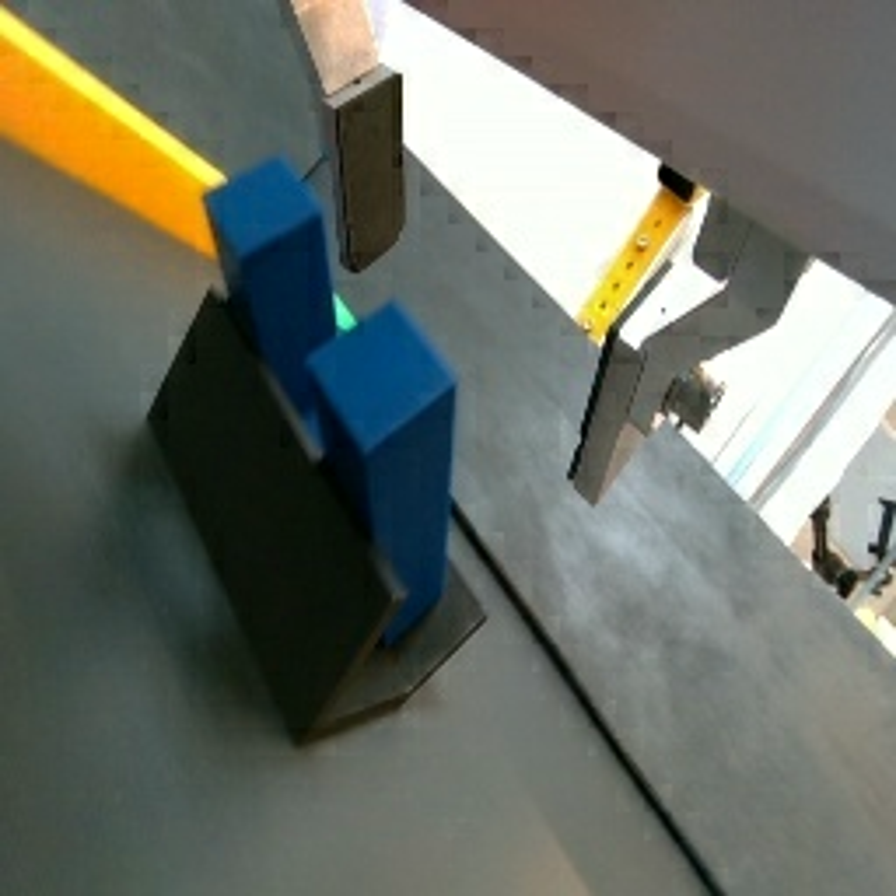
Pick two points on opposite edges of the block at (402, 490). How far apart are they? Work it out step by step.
True span ≈ 10.0 cm
Endpoints: (371, 317), (425, 613)
Span in the image = √((425 - 371)² + (613 - 317)²) = 301 px
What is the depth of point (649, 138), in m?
0.068
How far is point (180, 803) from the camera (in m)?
0.127
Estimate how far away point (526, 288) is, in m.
0.526
